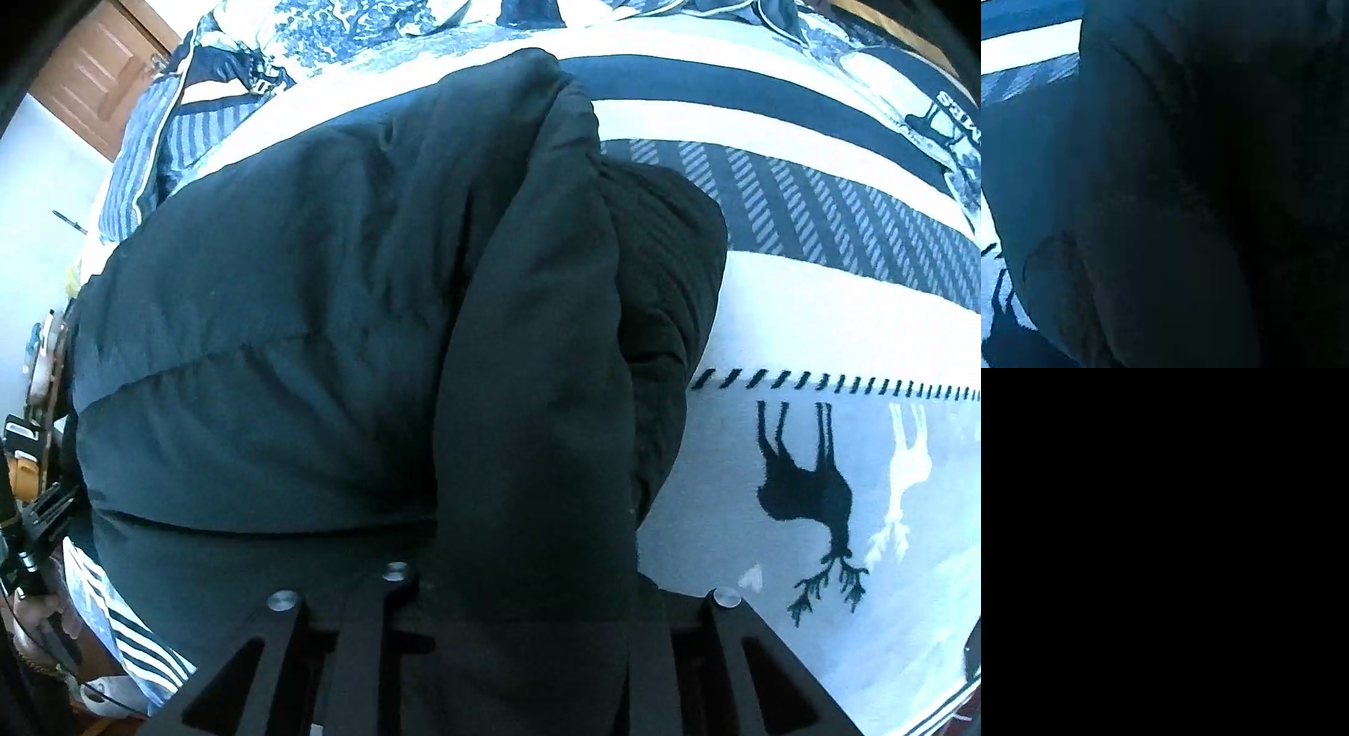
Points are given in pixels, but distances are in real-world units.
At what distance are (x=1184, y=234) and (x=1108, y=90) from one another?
49 millimetres

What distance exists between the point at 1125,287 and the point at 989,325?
0.396 ft

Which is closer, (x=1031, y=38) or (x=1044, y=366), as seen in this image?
(x=1044, y=366)

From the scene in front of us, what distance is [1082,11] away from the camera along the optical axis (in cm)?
37.3

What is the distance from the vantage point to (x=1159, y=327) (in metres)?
0.10

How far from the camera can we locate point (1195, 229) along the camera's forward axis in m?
0.11

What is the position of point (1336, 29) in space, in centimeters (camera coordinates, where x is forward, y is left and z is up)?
(13.9, -5.9, 5.9)

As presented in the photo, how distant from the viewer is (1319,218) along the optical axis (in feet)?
0.44

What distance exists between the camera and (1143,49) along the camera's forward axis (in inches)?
5.10

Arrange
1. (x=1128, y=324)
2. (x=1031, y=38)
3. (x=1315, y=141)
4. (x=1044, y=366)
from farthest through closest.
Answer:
(x=1031, y=38) > (x=1044, y=366) > (x=1315, y=141) > (x=1128, y=324)

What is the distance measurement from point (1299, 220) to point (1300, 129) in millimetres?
31

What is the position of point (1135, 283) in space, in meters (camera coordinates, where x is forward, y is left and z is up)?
(0.101, 0.007, -0.024)

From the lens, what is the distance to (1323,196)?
133mm

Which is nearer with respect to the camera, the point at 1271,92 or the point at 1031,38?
the point at 1271,92

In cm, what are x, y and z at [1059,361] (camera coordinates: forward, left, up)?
(16.8, 4.6, -7.4)

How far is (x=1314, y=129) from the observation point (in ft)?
0.44

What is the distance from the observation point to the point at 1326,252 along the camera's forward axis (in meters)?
0.13

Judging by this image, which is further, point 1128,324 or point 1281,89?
point 1281,89

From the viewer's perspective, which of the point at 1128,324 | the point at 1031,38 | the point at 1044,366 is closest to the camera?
the point at 1128,324

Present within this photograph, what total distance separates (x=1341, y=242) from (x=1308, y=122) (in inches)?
1.62

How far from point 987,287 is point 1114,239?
0.422ft

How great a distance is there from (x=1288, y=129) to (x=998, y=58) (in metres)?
0.30

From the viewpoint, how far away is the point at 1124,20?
134mm
